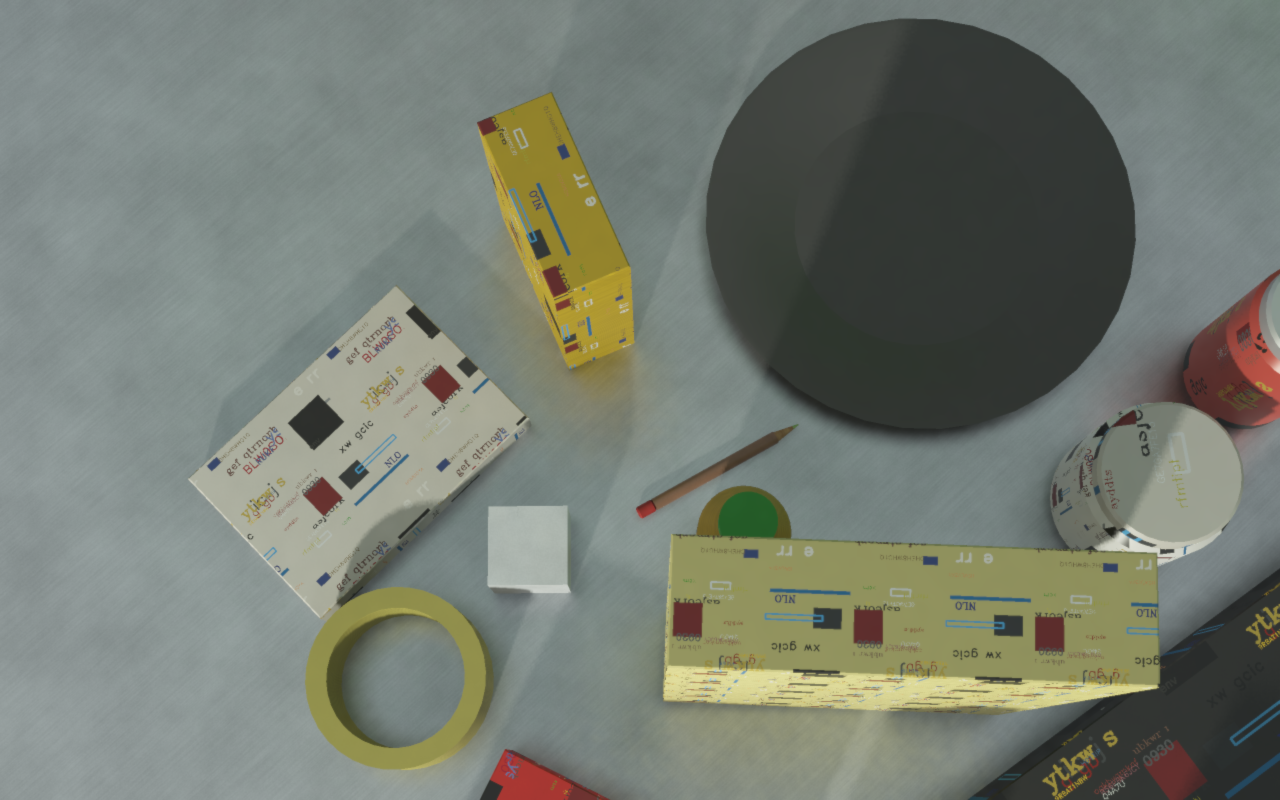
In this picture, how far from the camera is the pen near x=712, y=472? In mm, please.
1022 mm
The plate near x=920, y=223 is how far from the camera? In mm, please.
1056 mm
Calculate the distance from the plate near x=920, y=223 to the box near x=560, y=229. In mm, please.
267 mm
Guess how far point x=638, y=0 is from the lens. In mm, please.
1092 mm
